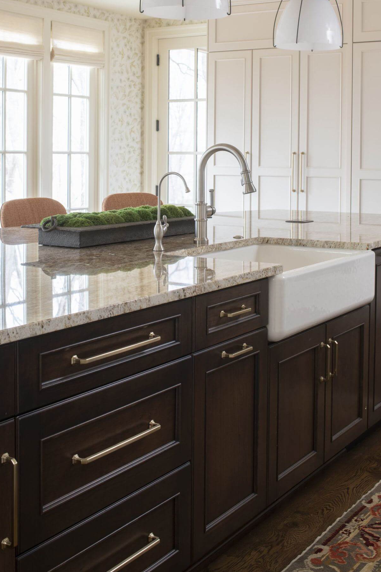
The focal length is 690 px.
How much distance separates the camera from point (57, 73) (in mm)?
5670

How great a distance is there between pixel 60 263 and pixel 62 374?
0.75m

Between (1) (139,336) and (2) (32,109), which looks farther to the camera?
(2) (32,109)

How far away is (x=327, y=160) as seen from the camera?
201 inches

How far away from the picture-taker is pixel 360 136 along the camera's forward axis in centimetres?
496

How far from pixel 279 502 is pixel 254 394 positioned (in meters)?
0.44

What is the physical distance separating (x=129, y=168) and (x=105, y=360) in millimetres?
5089

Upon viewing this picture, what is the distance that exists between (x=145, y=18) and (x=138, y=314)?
5290mm

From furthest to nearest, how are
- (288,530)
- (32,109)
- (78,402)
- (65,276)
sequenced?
(32,109) > (288,530) > (65,276) > (78,402)

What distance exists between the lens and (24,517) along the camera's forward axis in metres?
1.27

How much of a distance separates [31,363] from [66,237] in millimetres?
1165

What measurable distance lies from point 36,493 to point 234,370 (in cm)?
75

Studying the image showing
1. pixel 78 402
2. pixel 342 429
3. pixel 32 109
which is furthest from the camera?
pixel 32 109

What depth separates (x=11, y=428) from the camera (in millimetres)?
1226

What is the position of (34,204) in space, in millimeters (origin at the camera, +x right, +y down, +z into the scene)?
(-752, -394, 3356)

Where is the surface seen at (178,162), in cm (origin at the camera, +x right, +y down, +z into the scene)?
(-11, -112, 631)

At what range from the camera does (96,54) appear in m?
5.87

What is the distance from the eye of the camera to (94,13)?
581 centimetres

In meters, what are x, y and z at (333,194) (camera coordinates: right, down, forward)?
(1.05, -0.67, 5.11)

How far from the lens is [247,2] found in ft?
17.2

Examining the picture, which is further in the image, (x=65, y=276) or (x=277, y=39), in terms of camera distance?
(x=277, y=39)

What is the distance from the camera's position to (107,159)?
20.1ft

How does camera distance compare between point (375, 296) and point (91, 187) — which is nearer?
point (375, 296)
